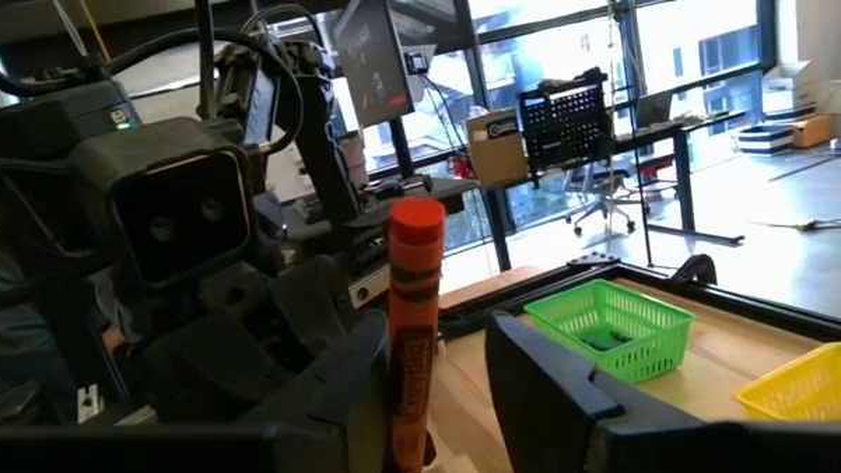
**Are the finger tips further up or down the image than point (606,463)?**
In the image, the finger tips appear further up.

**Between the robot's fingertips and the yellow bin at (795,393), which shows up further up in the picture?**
The robot's fingertips are further up in the picture.

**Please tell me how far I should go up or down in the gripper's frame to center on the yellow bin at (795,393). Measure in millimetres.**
You'd move 163 mm down.

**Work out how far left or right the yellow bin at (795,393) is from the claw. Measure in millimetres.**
Estimate: 285 mm right.

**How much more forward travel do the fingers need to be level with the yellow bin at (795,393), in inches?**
About 7.3 in, forward only.

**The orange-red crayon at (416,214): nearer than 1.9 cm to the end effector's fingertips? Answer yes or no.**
no

